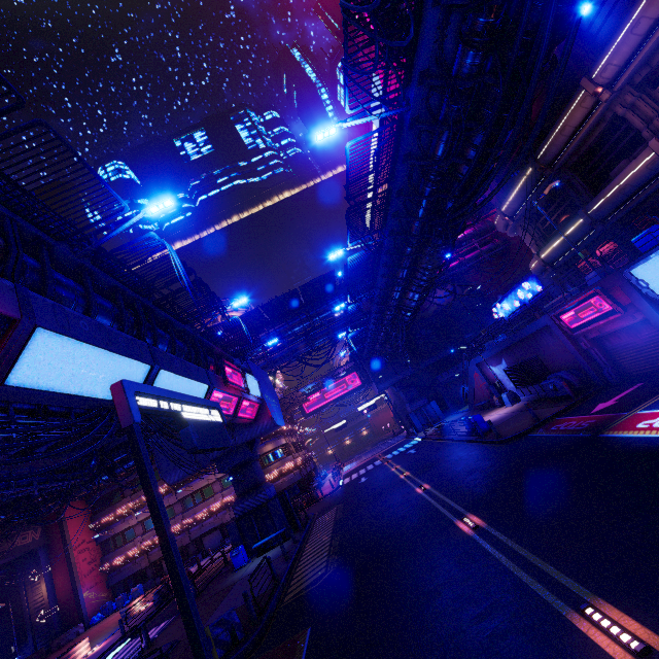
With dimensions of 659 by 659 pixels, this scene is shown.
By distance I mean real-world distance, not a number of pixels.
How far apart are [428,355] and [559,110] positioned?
32.9 metres

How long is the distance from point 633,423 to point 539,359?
10.4 m

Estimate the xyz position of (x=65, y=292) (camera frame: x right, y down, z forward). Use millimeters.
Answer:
(-7371, -1020, 9195)

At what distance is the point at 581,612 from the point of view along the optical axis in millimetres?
5543

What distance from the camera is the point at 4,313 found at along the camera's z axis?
6664 mm

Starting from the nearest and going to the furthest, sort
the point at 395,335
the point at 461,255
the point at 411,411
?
1. the point at 395,335
2. the point at 461,255
3. the point at 411,411

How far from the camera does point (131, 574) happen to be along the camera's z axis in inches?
1454

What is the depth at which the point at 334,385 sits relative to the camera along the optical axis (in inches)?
2586

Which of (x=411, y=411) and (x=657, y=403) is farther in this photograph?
(x=411, y=411)

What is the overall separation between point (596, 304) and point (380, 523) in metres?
14.7

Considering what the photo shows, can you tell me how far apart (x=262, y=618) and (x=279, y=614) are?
0.64 metres

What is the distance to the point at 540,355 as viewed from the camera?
866 inches

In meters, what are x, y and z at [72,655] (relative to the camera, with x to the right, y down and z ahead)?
(-16.35, 20.74, 20.97)

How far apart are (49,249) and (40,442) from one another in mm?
5205

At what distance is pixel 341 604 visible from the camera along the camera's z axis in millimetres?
10227

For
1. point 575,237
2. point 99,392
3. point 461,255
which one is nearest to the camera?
point 99,392

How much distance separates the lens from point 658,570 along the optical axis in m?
5.51

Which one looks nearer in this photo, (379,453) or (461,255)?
(461,255)

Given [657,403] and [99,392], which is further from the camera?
[657,403]

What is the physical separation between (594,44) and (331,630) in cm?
2714

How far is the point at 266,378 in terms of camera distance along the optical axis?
32062 mm

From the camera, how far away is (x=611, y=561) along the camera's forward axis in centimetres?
623

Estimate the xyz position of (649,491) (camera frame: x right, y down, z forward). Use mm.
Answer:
(7376, 3741, 7602)
